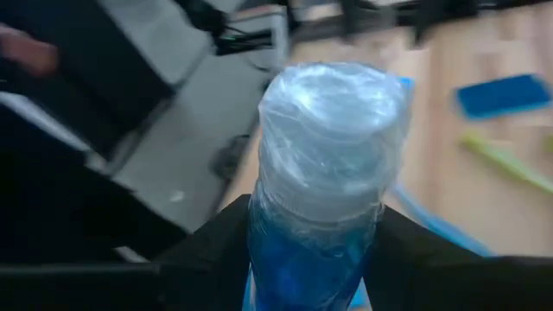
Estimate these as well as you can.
In the end effector's own frame, reaching the bottle takes a move of 1 cm to the right, 4 cm up and 2 cm back.
Relative to my fingers, the yellow-green brush @ (498, 155) is on my right.
The approach depth from the fingertips to the yellow-green brush @ (498, 155) is about 24 cm.
